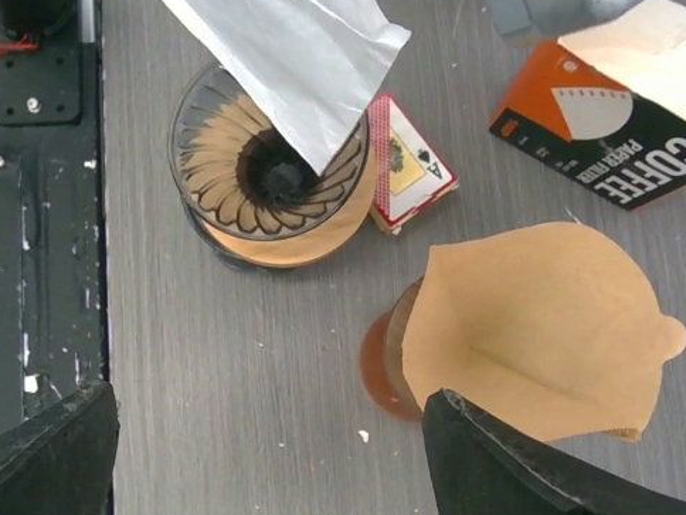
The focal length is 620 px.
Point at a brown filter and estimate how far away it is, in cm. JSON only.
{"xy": [542, 334], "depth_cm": 30.4}
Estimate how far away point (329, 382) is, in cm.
47.1
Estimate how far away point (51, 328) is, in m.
0.473
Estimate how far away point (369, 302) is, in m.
0.477
